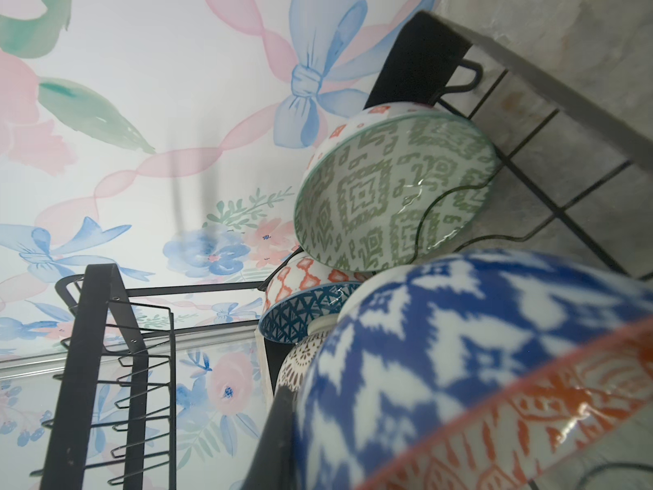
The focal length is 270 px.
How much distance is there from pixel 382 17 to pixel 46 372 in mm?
888

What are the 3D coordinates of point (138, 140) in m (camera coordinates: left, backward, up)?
(0.183, -0.251, 0.096)

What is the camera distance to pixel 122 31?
18.4 centimetres

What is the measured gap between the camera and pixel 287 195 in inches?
14.71

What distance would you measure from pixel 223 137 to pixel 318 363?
265 millimetres

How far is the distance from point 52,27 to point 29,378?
75.6 cm

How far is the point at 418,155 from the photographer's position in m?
0.189

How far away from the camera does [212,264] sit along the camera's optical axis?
467mm

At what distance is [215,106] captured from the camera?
0.247 m

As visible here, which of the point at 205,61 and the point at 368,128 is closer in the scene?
the point at 368,128

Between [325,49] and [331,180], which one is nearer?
[331,180]

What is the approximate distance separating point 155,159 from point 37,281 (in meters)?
0.309

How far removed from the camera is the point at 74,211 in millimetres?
295

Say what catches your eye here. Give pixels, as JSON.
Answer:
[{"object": "blue-and-orange patterned bowl", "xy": [502, 382]}]

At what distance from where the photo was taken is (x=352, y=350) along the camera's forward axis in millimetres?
66

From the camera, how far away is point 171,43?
19.9 cm

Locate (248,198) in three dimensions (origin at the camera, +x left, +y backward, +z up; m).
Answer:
(0.106, -0.359, 0.058)
